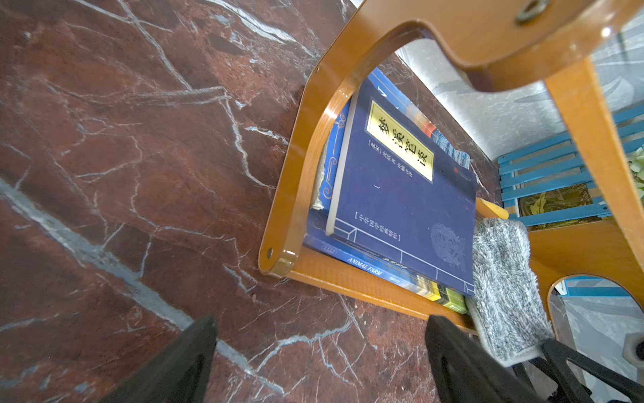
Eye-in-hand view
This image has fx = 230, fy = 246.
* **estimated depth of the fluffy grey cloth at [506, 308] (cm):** 22.9
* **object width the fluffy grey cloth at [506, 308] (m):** 0.078
